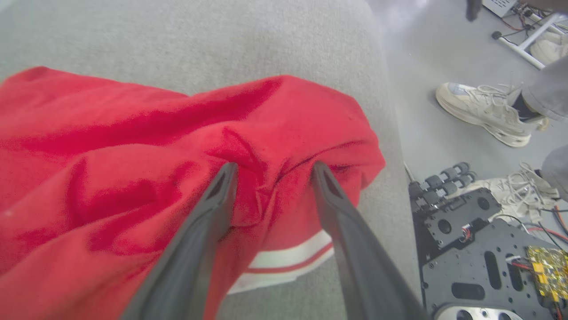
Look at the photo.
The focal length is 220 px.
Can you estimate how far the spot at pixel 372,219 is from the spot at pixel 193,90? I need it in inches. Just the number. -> 6.9
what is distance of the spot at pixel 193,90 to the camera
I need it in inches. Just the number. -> 6.9
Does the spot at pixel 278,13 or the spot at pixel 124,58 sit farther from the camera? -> spot at pixel 278,13
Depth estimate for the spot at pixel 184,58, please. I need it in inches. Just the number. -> 7.5
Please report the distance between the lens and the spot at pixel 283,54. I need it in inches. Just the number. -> 8.5
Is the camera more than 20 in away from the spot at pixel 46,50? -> No
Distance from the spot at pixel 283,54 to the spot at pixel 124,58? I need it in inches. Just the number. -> 5.6
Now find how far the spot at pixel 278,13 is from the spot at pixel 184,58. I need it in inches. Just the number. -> 4.9
